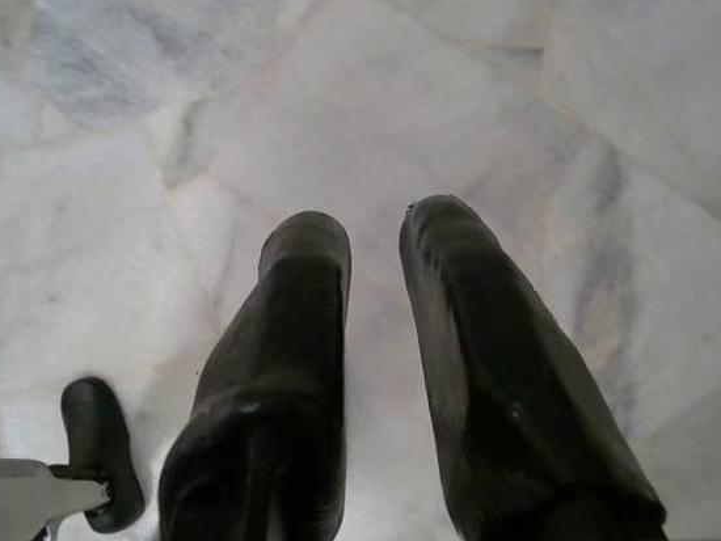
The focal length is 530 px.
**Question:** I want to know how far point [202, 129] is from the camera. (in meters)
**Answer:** It's about 0.66m away.

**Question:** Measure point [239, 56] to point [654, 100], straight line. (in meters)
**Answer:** About 0.52m apart.

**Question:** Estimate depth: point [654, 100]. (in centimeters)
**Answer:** Maybe 65cm.

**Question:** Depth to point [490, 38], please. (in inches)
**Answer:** 26in, roughly.

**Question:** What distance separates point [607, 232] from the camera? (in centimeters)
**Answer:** About 65cm.

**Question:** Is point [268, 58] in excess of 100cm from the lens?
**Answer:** no

